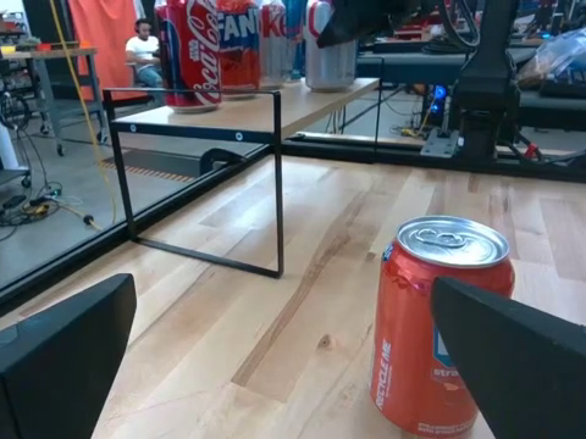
[request] What lateral correction lines the TCP up with the red can @ [444, 245]?
A: 0.09 meters to the right
B: 0.09 meters to the left
[reply] A: 0.09 meters to the right
[request] Is the gripper going to be short of the red can @ [444, 245] even after moving 0.04 meters in the direction it points?
A: No
B: Yes
[reply] B: Yes
